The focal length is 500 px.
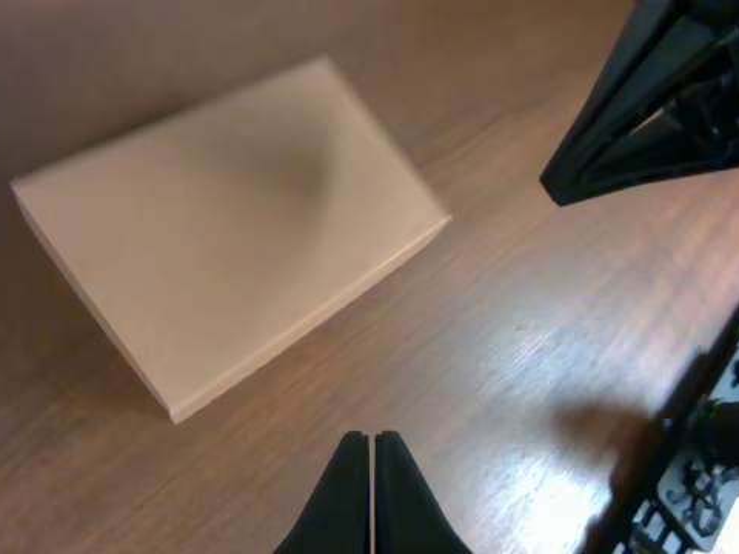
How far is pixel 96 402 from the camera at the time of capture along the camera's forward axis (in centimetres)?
31.9

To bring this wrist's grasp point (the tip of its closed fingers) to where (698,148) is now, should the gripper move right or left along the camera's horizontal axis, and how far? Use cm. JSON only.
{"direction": "right", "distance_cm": 13.0}

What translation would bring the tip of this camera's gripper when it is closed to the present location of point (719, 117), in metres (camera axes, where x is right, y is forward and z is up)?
(0.129, 0.086, 0.093)

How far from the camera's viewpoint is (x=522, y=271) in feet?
1.526

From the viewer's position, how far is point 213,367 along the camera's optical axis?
0.819 ft

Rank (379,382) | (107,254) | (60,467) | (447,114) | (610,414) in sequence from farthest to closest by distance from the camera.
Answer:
1. (447,114)
2. (610,414)
3. (379,382)
4. (60,467)
5. (107,254)

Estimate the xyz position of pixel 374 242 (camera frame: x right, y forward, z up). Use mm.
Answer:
(3, 303, 21)

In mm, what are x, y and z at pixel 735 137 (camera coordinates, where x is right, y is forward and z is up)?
(137, 183, 52)

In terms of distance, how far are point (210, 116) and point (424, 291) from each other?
217 millimetres

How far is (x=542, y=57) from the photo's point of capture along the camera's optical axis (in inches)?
22.67

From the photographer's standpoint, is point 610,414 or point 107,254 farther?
point 610,414

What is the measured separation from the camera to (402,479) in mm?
73

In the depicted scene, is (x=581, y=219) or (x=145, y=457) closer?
(x=145, y=457)

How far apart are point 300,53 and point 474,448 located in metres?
0.379

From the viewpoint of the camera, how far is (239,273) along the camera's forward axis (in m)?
0.270

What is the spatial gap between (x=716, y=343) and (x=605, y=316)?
0.148 m

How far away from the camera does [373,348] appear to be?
0.392m

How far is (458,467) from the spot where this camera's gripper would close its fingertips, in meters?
0.317

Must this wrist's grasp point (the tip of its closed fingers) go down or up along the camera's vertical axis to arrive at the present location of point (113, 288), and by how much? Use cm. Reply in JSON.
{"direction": "up", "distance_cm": 2.8}

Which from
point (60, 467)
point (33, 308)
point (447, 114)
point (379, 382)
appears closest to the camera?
point (60, 467)

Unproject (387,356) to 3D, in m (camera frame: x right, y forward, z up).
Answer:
(0.014, 0.394, -0.062)

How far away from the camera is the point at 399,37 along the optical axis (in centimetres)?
51.0

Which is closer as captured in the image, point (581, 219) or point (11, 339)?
point (11, 339)

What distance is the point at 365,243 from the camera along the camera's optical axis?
11.84 inches

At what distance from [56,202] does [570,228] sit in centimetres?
44.1

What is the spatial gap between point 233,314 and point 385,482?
0.203m

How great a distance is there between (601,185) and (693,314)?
1.348 feet
